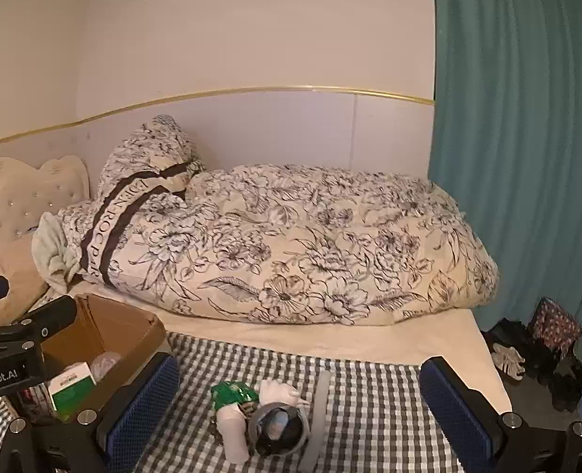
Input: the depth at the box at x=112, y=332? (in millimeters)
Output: About 468 mm.
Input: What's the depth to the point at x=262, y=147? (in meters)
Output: The depth is 1.277 m.
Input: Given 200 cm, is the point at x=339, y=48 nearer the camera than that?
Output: Yes.
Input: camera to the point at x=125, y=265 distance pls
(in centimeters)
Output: 62.1 cm.
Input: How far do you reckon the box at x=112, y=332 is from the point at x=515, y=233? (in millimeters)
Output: Roughly 1629 mm.
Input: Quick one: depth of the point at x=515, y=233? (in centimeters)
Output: Around 113.7 cm.
